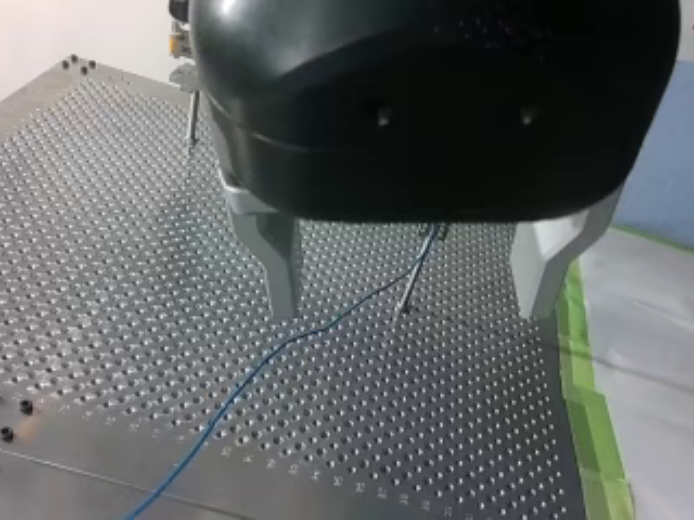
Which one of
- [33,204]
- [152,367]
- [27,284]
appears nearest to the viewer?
[152,367]

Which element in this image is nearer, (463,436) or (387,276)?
(463,436)

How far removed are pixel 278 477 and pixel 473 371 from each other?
0.267 m

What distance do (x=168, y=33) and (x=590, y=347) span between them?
3.847ft

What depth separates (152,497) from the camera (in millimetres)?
498

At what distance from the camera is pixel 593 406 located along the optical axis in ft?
2.381

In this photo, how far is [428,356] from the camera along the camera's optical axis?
2.375 feet

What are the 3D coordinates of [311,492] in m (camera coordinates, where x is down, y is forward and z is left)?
(0.196, 0.551, 0.030)

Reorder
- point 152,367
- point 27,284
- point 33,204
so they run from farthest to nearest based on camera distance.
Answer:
point 33,204
point 27,284
point 152,367

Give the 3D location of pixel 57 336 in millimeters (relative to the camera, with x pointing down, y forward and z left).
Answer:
(72, 618, 269)

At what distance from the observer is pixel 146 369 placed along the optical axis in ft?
2.009

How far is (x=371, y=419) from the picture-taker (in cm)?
63.1

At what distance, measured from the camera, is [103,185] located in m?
0.828

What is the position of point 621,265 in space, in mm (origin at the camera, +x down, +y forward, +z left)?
(8, 1007, -421)

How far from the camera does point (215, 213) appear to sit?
0.840m

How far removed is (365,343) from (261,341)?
115 millimetres

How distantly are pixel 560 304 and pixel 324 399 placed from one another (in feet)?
1.289

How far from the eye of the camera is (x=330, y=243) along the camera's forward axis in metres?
0.851

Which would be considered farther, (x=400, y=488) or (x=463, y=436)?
(x=463, y=436)

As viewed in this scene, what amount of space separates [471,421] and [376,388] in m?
0.102

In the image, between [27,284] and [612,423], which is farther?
[612,423]

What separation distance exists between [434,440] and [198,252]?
1.131 ft

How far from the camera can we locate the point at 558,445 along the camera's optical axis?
66.6cm
